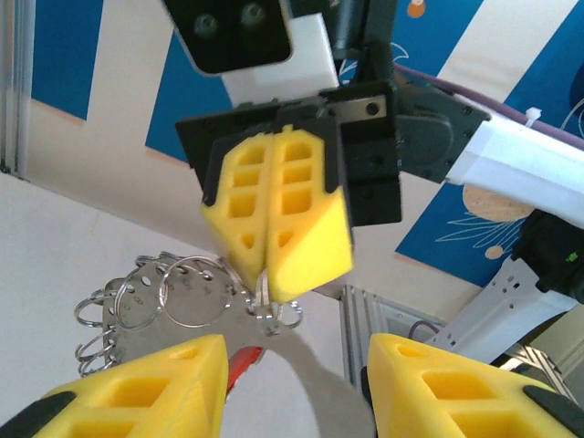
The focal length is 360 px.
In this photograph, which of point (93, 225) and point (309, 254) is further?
point (93, 225)

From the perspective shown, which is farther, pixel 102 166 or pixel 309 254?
pixel 102 166

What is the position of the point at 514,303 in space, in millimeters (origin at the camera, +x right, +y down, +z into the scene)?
(246, 94, 395)

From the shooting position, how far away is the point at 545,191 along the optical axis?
283mm

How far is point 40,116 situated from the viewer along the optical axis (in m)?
0.654

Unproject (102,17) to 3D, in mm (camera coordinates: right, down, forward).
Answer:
(-303, -320, 566)

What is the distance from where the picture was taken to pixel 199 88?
61.5cm

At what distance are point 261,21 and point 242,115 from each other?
4.1cm

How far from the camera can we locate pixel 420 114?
0.230 m

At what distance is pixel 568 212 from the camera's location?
0.298m

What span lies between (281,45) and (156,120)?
57.3cm

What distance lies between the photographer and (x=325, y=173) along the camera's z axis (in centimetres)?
12.4

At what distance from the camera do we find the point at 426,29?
550mm

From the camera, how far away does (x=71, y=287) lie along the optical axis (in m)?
0.519

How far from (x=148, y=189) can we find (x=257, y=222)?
0.664m

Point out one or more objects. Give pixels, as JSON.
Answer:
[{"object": "holed metal tag", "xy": [136, 295]}, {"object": "thin metal ring", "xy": [263, 295]}]

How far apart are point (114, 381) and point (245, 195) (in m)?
0.073

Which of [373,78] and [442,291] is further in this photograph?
[442,291]
